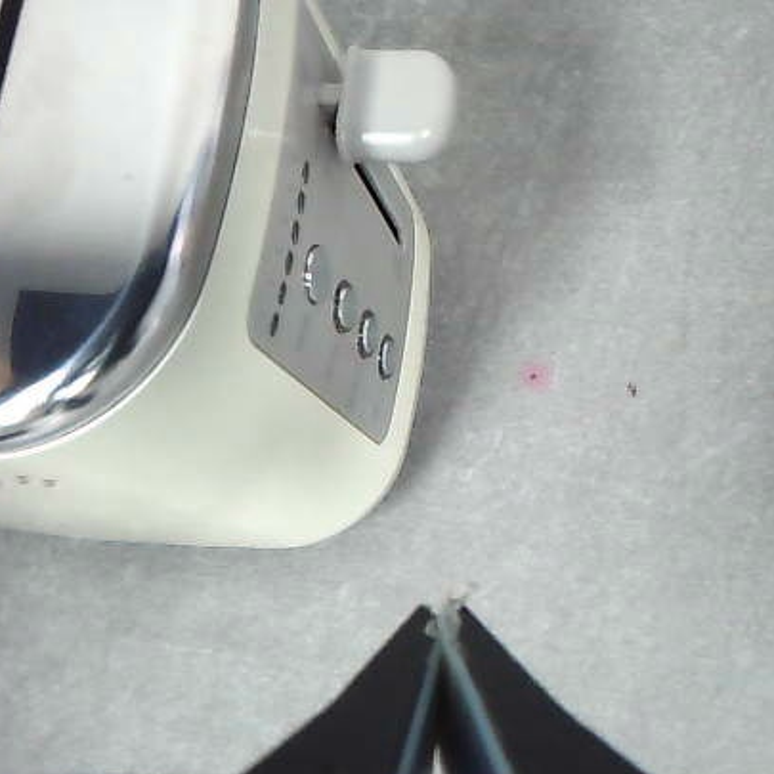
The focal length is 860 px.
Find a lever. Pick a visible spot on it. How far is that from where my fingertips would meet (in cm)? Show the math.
Where the fingertips would meet: pixel (455, 621), depth ~ 13.4 cm
Lever: pixel (388, 106), depth ~ 21.1 cm
Ahead = object depth - fingertip depth = 21.1 - 13.4 = 7.7 cm
Right of the fingertips ~ -1.6 cm
Down from the fingertips ~ -11.1 cm
Total distance = sqrt(ahead**2 + right**2 + down**2) = sqrt(7.7**2 + (-1.6)**2 + (-11.1)**2) = 13.6 cm
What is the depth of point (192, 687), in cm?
33.4
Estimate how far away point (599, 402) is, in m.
0.323
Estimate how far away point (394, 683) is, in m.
0.101
